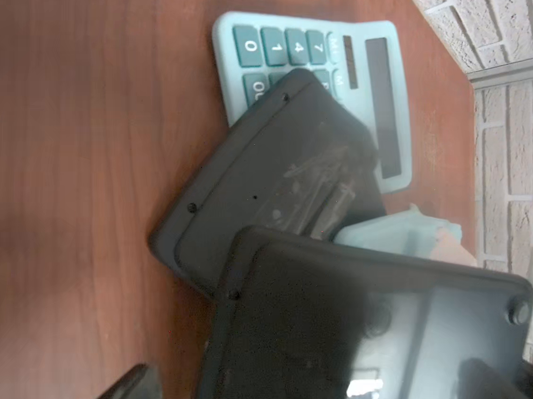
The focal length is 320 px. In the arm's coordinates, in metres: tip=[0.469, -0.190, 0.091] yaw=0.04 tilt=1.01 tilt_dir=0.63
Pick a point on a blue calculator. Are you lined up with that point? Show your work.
Blue calculator: pixel (262, 46)
Where the gripper would land if lowered vertically: (164, 312)
Gap right in the image ≈ 0.047 m
Gap up in the image ≈ 0.127 m
Image right, in the arm's axes = (cos(yaw), sin(yaw)) = (cos(0.04), sin(0.04)) = (0.999, 0.040)
Image up, in the arm's axes = (-sin(yaw), cos(yaw)) = (-0.040, 0.999)
Move = gap right × image right + gap up × image up = 0.047 × (0.999, 0.040) + 0.127 × (-0.040, 0.999) = (0.042, 0.129) m
Target = tip + move = (0.469, -0.190) + (0.042, 0.129) = (0.511, -0.061) m
Distance to move = √(0.042² + 0.129²) = 0.136 m
Lined up (within 0.02 m)? 0.136 ≥ 0.02, so no
